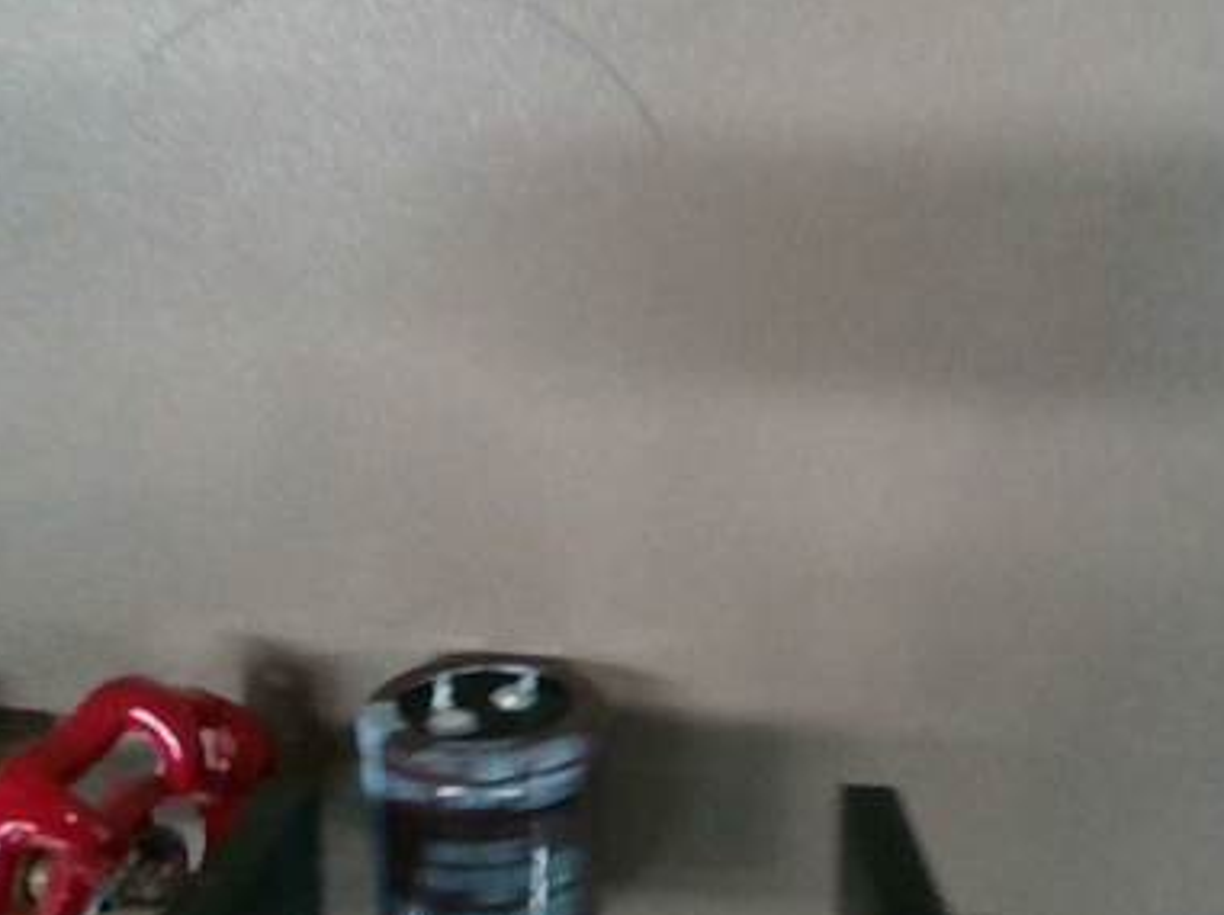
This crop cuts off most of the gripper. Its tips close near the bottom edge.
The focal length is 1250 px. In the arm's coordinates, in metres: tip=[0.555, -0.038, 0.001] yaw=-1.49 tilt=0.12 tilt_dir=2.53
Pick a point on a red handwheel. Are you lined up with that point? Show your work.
Red handwheel: at (24, 817)
Going straight down, the gripper lands at: (574, 882)
Offset right in the picture ≈ -0.054 m
Offset up in the picture ≈ 0.025 m
Picture right, in the arm's axes = (cos(yaw), sin(yaw)) = (cos(-1.49), sin(-1.49)) = (0.081, -0.997)
Picture up, in the arm's axes = (-sin(yaw), cos(yaw)) = (0.997, 0.081)
Move = offset right × picture right + offset up × picture up = -0.054 × (0.081, -0.997) + 0.025 × (0.997, 0.081) = (0.021, 0.056) m
New position = tip + move = (0.555, -0.038) + (0.021, 0.056) = (0.576, 0.018) m
Distance to move = √(0.021² + 0.056²) = 0.060 m
Lined up (within 0.02 m)? 0.060 ≥ 0.02, so no
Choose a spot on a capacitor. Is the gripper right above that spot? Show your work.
Capacitor: at (473, 743)
Going straight down, the gripper lands at: (574, 882)
Offset right in the picture ≈ -0.008 m
Offset up in the picture ≈ 0.028 m
Picture right, in the arm's axes = (cos(yaw), sin(yaw)) = (cos(-1.49), sin(-1.49)) = (0.081, -0.997)
Picture up, in the arm's axes = (-sin(yaw), cos(yaw)) = (0.997, 0.081)
Move = offset right × picture right + offset up × picture up = -0.008 × (0.081, -0.997) + 0.028 × (0.997, 0.081) = (0.027, 0.010) m
New position = tip + move = (0.555, -0.038) + (0.027, 0.010) = (0.582, -0.028) m
Distance to move = √(0.027² + 0.010²) = 0.029 m
Lined up (within 0.02 m)? 0.029 ≥ 0.02, so no
